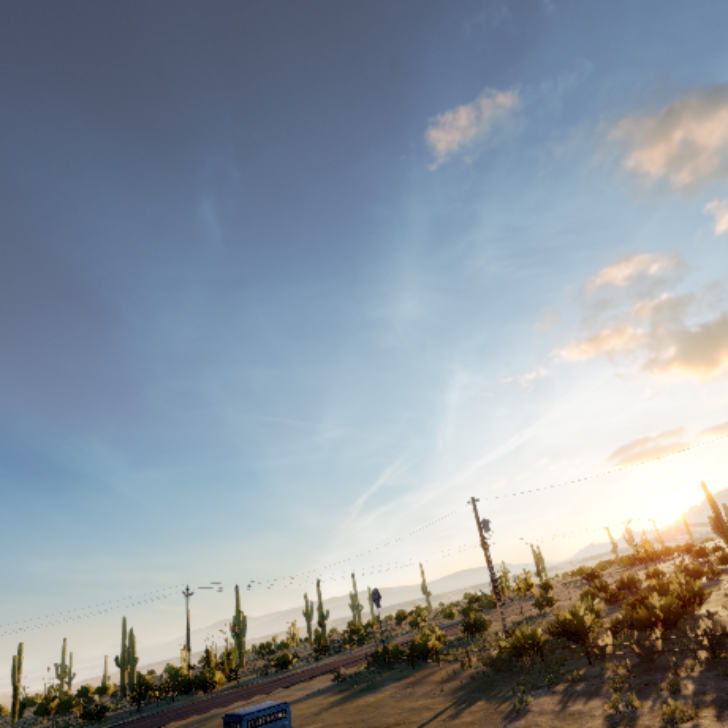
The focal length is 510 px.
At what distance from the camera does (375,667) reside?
31.6 meters

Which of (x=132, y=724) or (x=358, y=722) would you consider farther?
(x=132, y=724)

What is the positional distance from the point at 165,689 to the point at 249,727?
49.9m

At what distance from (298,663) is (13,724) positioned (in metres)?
30.6

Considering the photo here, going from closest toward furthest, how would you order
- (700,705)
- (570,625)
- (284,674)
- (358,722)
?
(700,705), (358,722), (570,625), (284,674)

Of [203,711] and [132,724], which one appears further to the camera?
[132,724]

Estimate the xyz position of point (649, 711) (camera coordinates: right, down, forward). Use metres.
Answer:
(7.84, 9.59, 12.64)

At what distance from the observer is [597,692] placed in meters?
15.6

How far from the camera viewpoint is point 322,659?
153 ft

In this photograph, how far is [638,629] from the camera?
75.8 ft

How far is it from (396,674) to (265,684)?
13.8 metres

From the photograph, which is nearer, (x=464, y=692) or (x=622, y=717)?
(x=622, y=717)

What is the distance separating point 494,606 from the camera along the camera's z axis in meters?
58.8

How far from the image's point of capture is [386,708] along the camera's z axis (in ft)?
66.5

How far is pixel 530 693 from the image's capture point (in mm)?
17300

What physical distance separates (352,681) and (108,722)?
19605 millimetres

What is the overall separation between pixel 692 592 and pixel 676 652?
10521 millimetres

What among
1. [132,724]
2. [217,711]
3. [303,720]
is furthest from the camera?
[132,724]

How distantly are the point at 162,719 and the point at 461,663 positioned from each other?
62.7 ft

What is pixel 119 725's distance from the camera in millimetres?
32682

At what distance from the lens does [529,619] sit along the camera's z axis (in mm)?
38974

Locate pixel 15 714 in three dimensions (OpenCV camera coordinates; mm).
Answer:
(-35140, 36348, 52919)

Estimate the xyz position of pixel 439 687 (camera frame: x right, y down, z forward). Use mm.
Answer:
(3537, 14935, 21962)
